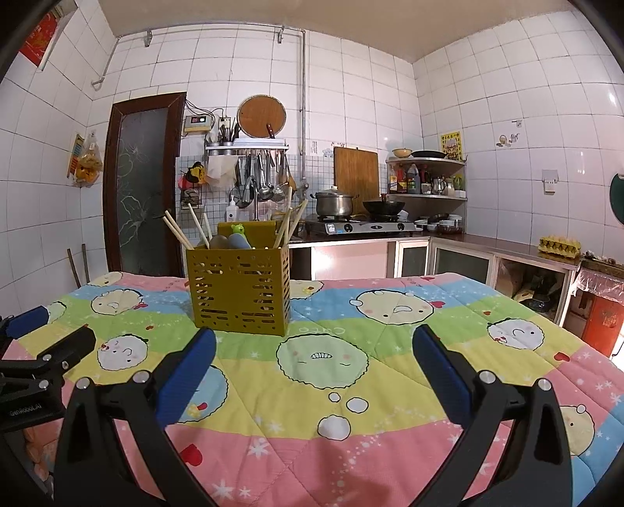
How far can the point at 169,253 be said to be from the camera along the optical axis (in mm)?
1526

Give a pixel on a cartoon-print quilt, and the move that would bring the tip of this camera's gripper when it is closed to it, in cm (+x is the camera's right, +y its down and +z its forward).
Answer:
(351, 390), offset (3.9, 10.3, 9.0)

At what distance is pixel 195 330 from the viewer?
336mm

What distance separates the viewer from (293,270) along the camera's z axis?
56.01 inches

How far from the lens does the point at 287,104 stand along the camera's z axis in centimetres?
161.1

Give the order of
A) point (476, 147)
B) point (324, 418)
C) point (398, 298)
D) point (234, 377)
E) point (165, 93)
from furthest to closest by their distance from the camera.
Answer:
point (476, 147), point (165, 93), point (398, 298), point (234, 377), point (324, 418)

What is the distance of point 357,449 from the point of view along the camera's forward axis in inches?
5.68

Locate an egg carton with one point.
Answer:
[560,246]

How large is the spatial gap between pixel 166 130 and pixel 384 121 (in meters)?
1.88

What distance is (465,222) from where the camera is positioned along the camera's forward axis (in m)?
1.82

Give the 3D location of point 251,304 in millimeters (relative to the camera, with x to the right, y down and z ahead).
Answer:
(-89, 70, 336)

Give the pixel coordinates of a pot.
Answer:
(335, 205)

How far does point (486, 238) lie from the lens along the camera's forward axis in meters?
1.50

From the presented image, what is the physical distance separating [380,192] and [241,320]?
1948 mm

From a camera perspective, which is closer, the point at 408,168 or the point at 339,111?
the point at 339,111

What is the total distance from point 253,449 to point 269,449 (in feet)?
0.04

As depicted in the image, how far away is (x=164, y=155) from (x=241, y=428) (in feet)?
5.88

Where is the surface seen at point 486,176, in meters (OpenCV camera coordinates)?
(1.439, -0.662, 1.537)

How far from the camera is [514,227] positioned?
4.475 feet

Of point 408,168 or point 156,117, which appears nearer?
point 156,117
